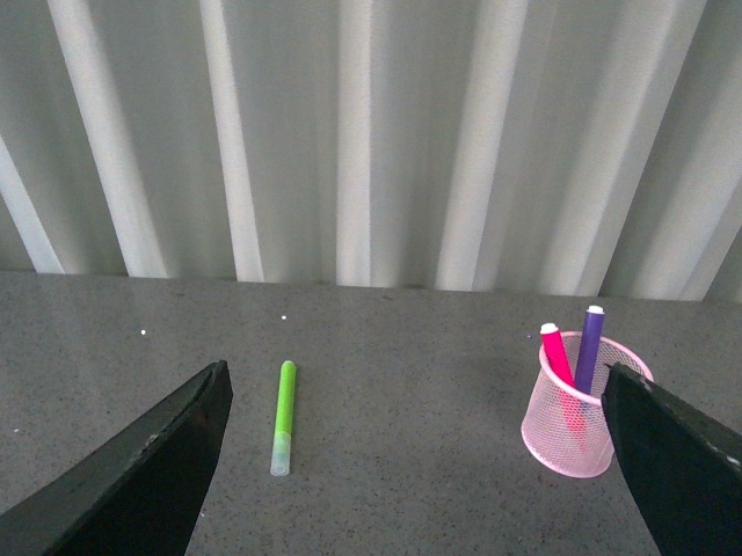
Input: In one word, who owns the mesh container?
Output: Unknown
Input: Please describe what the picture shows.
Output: Two dark gripper fingers frame a dark grey surface on which a green pen-like object lies to the left of a pink mesh cup holding a pink and a purple pen-like object, with a pale grey curtain behind.
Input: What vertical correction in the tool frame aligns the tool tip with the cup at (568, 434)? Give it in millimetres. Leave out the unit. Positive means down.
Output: 233
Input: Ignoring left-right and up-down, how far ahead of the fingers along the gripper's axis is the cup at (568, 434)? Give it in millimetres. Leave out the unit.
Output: 194
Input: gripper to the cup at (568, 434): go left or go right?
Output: right
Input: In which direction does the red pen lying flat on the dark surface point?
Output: The pen-like object lying flat on the surface is green, not red.
